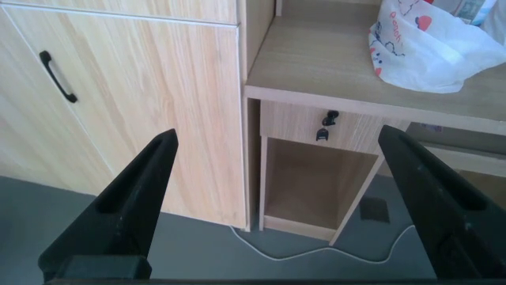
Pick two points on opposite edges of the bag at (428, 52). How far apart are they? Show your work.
Real span ≈ 21.2 cm
Edges: (373, 26), (473, 74)
Span in the image = √((473 - 373)² + (74 - 26)²) = 111 px
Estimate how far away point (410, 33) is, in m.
0.449
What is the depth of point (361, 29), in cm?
62.6
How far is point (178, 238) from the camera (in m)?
0.990
